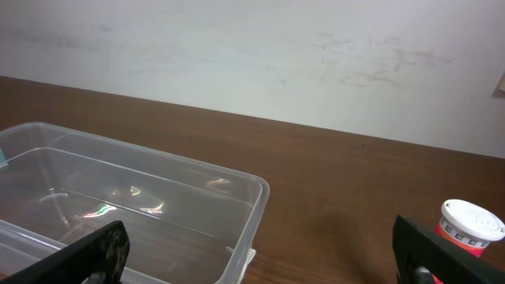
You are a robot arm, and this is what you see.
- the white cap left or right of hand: right
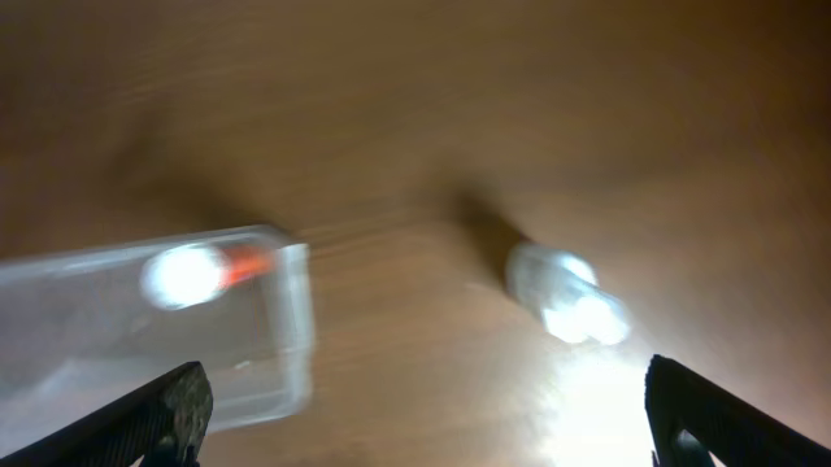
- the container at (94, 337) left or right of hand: left
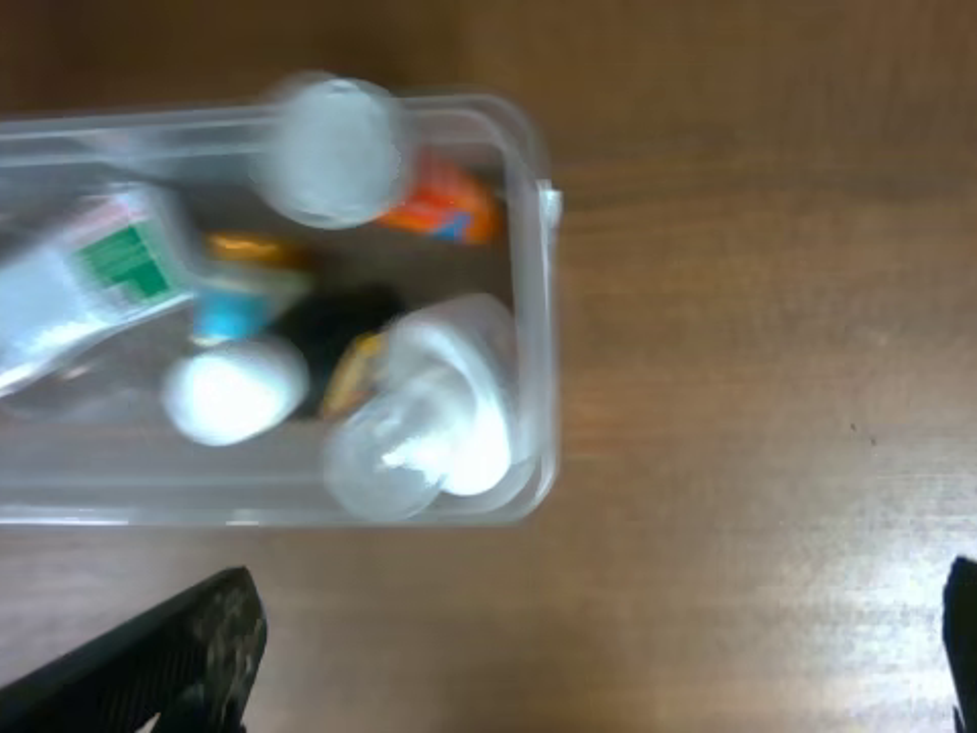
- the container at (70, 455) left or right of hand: left
